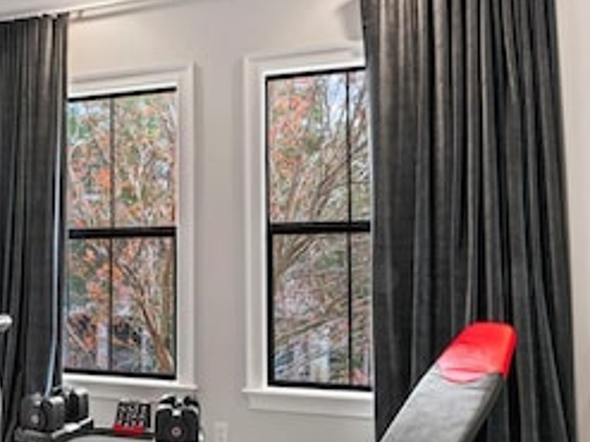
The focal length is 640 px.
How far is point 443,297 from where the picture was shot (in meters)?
3.09

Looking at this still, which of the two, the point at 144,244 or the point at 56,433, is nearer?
the point at 56,433

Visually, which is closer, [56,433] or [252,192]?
[56,433]

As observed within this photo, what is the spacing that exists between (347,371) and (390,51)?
155 cm

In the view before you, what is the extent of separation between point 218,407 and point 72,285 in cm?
109

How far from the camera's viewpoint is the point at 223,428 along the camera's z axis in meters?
3.28

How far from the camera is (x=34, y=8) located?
11.5 ft

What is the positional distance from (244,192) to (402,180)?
751 mm

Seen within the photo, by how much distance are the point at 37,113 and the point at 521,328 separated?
8.44 feet

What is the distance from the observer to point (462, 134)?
10.3ft

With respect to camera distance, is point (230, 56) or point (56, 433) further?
point (230, 56)

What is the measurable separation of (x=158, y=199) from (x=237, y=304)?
0.75 meters

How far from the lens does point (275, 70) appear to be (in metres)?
3.50

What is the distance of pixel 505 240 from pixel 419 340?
1.81 feet

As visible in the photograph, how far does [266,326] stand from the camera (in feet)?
11.1

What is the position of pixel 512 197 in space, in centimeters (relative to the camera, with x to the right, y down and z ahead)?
(85, -8, 306)

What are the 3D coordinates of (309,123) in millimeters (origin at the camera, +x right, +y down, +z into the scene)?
(33, -503, 3544)

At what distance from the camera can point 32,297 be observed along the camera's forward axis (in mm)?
3225

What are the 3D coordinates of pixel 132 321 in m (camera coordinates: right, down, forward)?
(-0.92, 0.57, 3.49)

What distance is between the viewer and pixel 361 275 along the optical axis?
3.46 metres

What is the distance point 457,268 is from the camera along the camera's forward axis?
3072 mm
